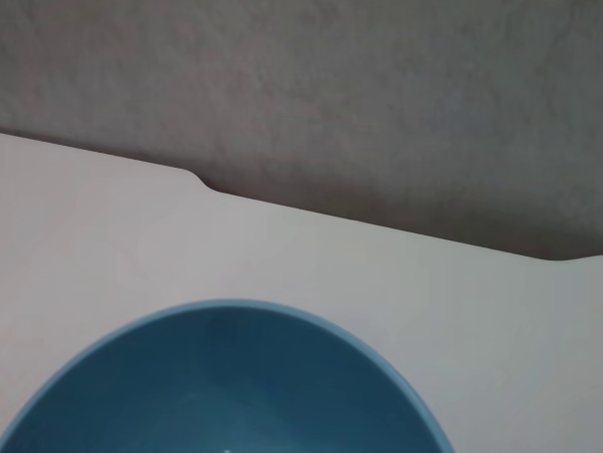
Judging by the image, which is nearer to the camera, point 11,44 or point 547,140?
point 547,140

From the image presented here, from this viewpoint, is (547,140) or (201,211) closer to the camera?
(547,140)

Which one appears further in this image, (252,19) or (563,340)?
(252,19)

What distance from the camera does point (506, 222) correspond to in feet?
1.662

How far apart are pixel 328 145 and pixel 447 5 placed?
164mm

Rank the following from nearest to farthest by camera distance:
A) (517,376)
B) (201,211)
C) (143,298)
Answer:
1. (517,376)
2. (143,298)
3. (201,211)

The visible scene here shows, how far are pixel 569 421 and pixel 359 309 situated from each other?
0.157m

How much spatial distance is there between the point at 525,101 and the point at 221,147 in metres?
0.297

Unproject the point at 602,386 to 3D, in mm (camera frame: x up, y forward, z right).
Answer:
(-100, 379, 188)

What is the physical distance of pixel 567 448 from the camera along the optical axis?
1.150ft

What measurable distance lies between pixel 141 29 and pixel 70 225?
0.197 m

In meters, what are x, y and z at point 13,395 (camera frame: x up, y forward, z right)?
(-0.119, 0.430, -0.202)

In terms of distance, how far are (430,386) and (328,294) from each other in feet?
0.363

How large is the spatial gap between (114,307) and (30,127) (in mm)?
362

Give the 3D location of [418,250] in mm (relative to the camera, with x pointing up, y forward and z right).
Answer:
(-20, 496, 96)

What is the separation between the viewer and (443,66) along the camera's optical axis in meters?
0.449

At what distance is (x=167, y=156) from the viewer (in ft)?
2.153

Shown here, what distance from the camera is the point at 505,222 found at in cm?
50.7

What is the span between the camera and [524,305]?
0.437m

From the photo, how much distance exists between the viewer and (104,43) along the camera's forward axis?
59.8 cm

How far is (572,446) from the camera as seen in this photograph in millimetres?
351

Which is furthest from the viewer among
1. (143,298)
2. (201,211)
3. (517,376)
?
(201,211)

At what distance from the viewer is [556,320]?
423 mm
